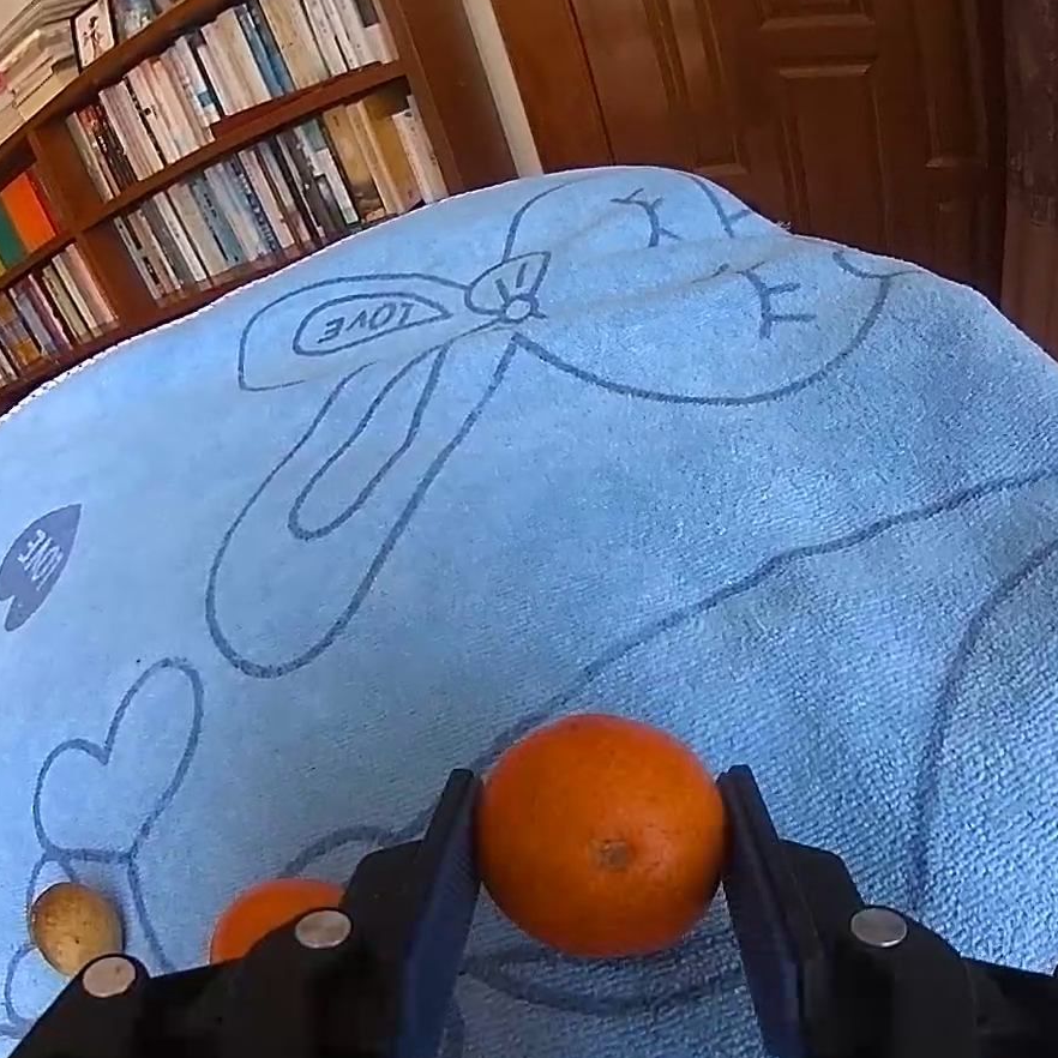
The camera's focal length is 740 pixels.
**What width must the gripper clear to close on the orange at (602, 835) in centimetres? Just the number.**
3.7

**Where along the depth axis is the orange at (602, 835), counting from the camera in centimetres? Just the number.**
9.7

